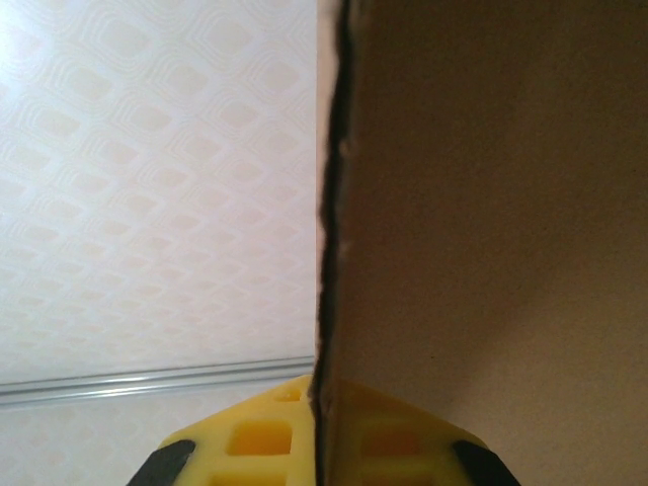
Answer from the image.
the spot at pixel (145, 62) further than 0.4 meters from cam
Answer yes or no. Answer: no
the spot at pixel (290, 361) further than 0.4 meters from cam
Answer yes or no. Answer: yes
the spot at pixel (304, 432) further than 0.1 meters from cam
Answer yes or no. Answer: no
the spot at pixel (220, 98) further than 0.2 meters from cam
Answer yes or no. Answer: yes
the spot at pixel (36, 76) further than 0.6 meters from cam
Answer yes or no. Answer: no
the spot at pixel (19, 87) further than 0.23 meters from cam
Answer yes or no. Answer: yes
